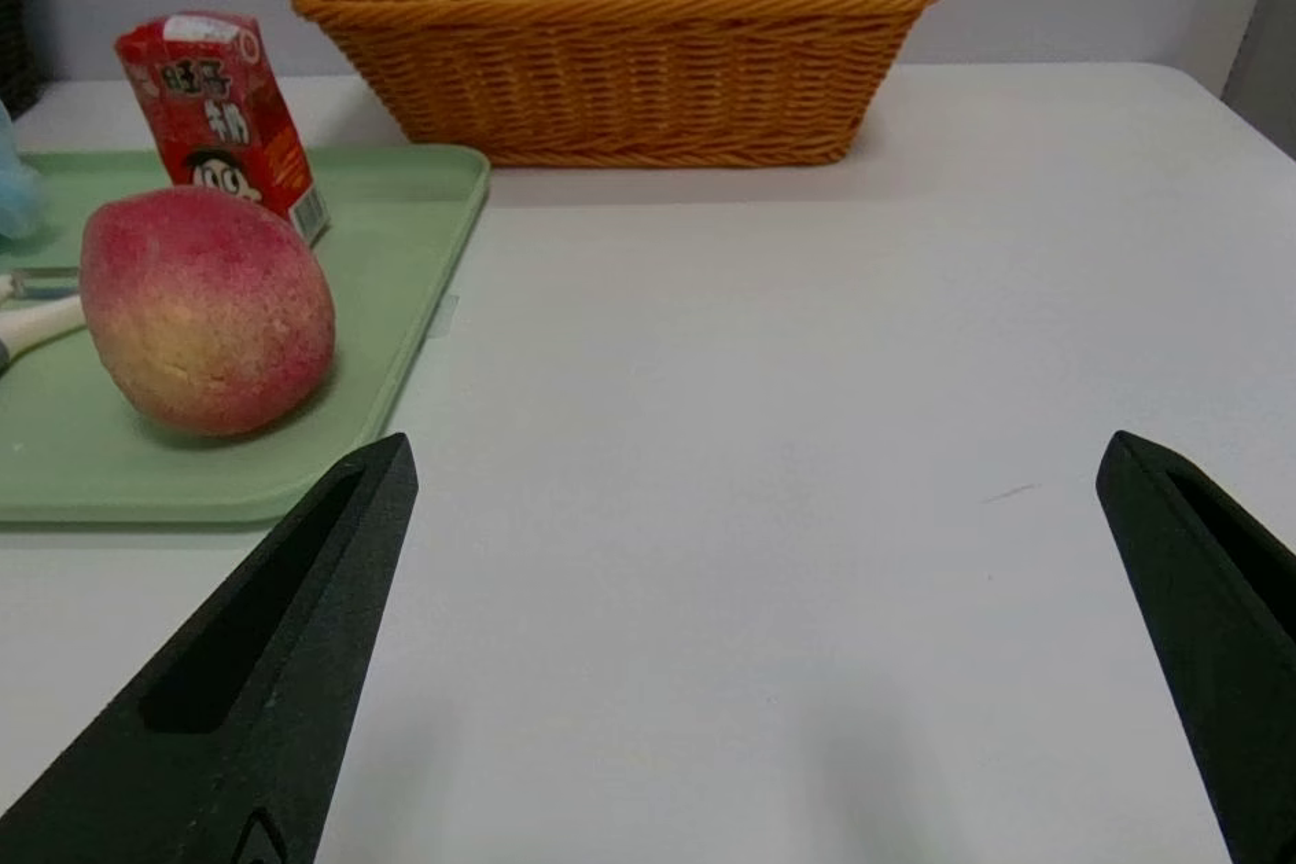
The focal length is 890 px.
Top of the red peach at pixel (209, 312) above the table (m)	0.072
